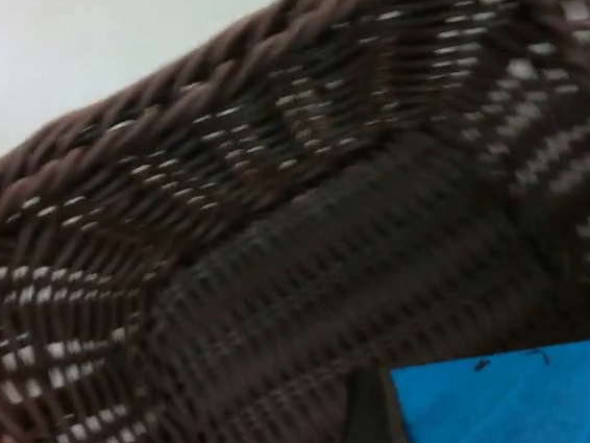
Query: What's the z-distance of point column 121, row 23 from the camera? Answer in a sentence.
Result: Looking through the camera, point column 121, row 23 is about 0.227 m away.
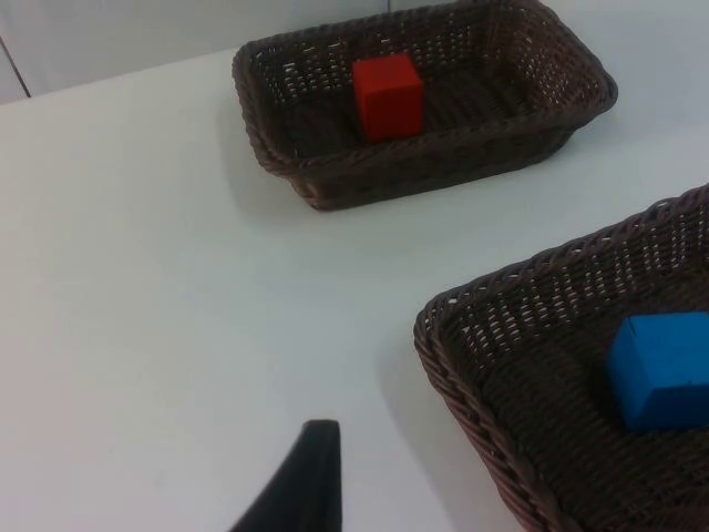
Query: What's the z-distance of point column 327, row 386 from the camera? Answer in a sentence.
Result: Looking through the camera, point column 327, row 386 is about 0.457 m away.
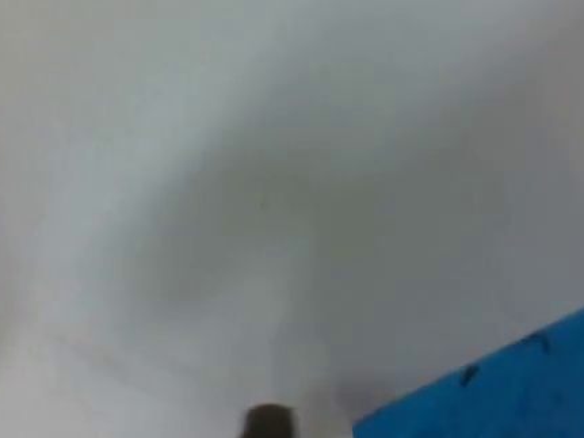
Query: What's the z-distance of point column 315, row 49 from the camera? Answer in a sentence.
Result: Looking through the camera, point column 315, row 49 is about 0.116 m away.
